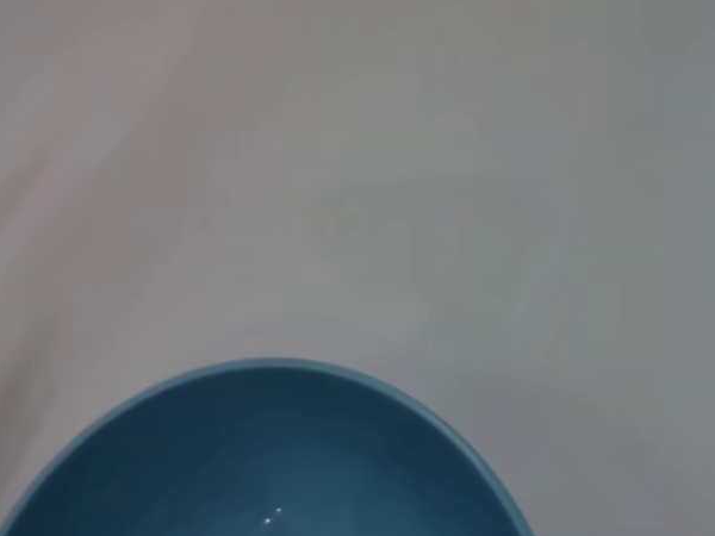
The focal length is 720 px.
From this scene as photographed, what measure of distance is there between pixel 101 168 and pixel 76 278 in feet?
0.230

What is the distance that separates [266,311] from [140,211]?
0.311 feet

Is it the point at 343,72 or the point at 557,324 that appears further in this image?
the point at 343,72

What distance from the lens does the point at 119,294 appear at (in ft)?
1.096

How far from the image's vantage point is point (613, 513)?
0.802ft

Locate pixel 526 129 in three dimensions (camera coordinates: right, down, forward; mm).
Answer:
(80, -66, 343)

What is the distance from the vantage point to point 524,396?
270 millimetres

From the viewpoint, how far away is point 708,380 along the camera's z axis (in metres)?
0.261

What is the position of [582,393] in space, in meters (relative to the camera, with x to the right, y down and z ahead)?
(0.083, 0.046, 0.266)

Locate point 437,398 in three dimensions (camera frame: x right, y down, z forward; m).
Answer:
(0.031, 0.050, 0.278)

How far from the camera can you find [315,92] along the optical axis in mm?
382

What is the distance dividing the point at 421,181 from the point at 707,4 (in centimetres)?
16.0

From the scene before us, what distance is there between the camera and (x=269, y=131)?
376 millimetres

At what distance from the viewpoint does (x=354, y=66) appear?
0.380 metres

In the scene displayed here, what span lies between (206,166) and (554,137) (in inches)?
6.80

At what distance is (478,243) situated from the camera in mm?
312

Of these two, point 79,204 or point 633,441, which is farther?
point 79,204

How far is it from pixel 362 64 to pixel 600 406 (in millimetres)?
214

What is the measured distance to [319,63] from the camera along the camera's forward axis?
38.7 cm

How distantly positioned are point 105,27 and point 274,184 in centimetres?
18.4
